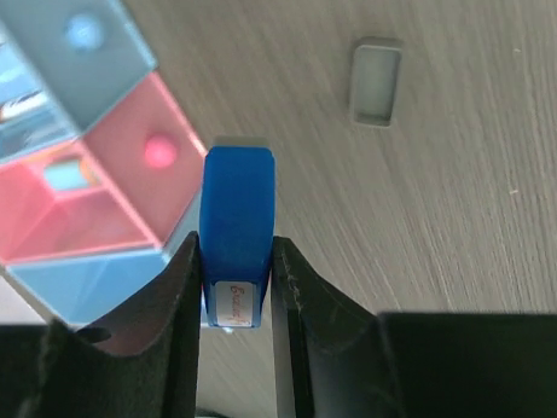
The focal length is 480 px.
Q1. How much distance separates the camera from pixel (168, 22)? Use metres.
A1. approx. 0.25m

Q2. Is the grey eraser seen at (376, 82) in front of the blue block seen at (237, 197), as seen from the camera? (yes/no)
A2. no

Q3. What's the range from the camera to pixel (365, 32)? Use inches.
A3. approx. 9in

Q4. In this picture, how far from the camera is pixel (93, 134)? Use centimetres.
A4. approx. 23cm

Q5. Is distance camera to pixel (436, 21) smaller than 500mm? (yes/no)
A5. yes

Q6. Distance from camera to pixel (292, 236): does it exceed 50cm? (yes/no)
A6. no

